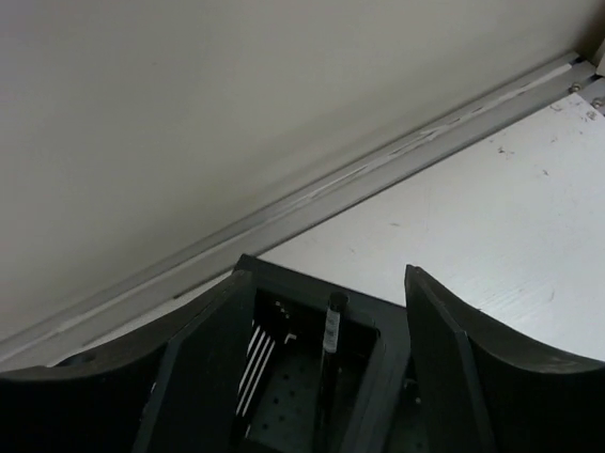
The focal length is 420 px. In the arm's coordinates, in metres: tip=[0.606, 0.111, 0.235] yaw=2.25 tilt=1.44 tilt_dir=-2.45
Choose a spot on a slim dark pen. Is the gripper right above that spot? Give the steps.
Slim dark pen: pixel (338, 300)
Where the gripper would land: (353, 345)
Error right in the picture ≈ -0.005 m
Error up in the picture ≈ 0.017 m
Picture right, in the arm's axes = (cos(yaw), sin(yaw)) = (cos(2.25), sin(2.25)) = (-0.628, 0.778)
Picture up, in the arm's axes = (-sin(yaw), cos(yaw)) = (-0.778, -0.628)
Move = error right × picture right + error up × picture up = -0.005 × (-0.628, 0.778) + 0.017 × (-0.778, -0.628) = (-0.010, -0.015) m
Target = tip + move = (0.606, 0.111) + (-0.010, -0.015) = (0.596, 0.096) m
Length of the move = √((-0.010)² + (-0.015)²) = 0.018 m
Lined up (within 0.02 m)? 0.018 < 0.02, so yes
